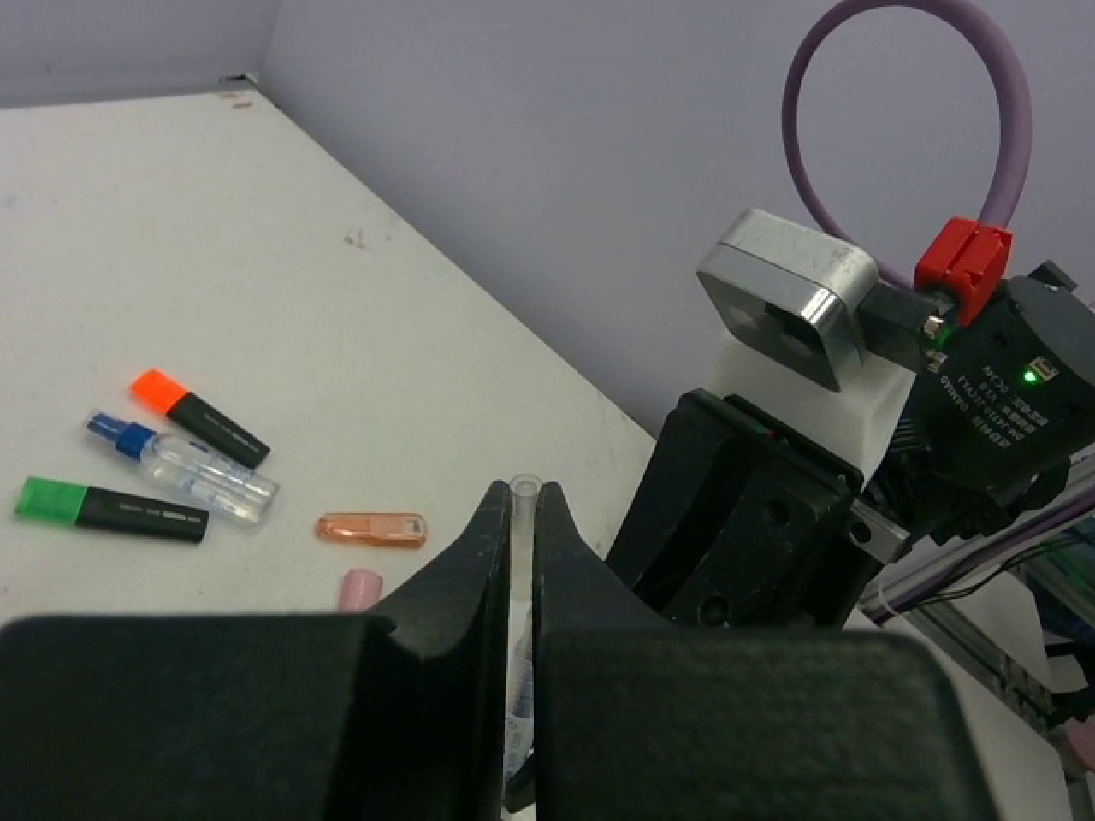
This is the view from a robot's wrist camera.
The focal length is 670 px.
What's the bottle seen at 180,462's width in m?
About 0.034 meters.
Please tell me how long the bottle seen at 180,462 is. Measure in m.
About 0.130 meters.
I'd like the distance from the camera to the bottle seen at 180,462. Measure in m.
About 0.455 meters.
